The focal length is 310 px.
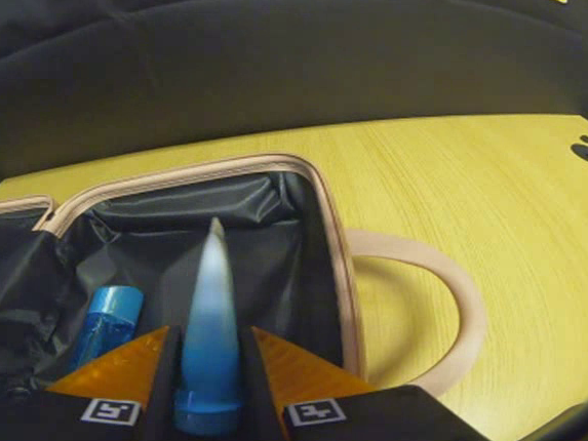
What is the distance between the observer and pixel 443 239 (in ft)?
0.751

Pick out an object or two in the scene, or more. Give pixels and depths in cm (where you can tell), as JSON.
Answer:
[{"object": "tube", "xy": [209, 325], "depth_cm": 12.0}, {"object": "suitcase", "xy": [327, 243]}, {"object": "worktop", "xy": [522, 223]}, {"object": "pale loop handle", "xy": [471, 307]}, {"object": "blue bottle", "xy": [110, 323]}]

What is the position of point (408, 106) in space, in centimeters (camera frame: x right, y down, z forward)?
(17.0, -17.2, 37.1)

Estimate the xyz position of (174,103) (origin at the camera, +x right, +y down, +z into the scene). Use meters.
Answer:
(-0.136, -0.166, 0.336)

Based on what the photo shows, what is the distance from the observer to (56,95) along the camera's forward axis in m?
0.278

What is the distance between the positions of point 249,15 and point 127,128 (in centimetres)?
23.9

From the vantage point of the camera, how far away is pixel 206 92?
0.330 m

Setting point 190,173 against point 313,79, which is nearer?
point 190,173

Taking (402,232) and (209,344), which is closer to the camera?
(209,344)

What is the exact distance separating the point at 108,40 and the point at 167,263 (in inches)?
11.12

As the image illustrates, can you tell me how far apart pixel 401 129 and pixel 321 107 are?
0.359 ft

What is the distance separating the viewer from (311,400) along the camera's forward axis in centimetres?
7.7

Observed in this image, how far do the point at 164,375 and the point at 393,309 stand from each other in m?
0.151

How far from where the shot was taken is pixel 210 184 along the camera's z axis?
23.9 centimetres

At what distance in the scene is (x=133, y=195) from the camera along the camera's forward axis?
0.771 feet

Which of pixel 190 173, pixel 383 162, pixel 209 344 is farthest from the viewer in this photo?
pixel 383 162

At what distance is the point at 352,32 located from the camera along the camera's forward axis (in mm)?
273

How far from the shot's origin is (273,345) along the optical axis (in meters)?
0.120
